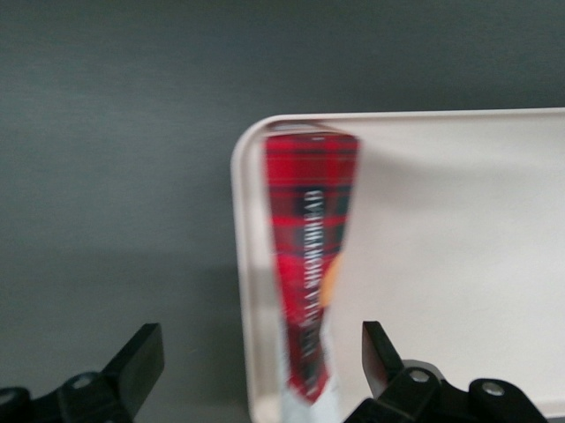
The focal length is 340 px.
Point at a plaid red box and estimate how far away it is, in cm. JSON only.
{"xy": [312, 256], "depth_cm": 13.7}
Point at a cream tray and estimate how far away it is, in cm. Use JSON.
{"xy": [459, 230], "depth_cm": 26.1}
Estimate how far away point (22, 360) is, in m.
0.269
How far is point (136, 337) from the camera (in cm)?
13.2
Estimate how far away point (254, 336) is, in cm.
27.2
